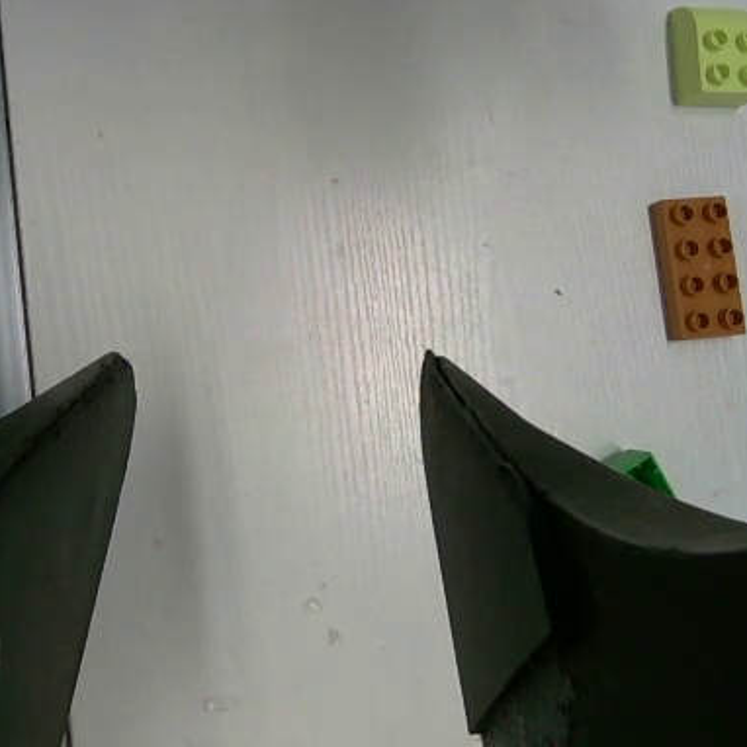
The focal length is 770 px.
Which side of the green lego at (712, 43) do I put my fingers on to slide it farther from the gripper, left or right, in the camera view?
left
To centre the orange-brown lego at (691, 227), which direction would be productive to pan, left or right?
right
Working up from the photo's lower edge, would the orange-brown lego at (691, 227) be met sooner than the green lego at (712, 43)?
yes
